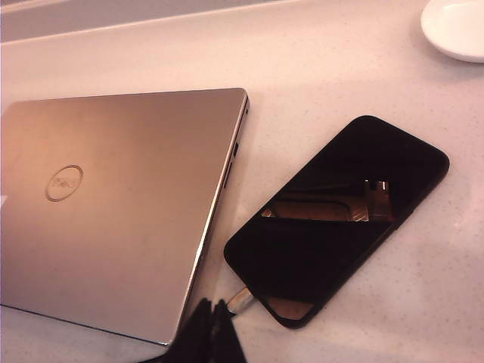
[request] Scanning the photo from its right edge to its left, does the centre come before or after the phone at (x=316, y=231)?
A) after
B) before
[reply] A
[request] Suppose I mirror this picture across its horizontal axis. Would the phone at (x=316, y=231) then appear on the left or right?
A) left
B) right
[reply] B
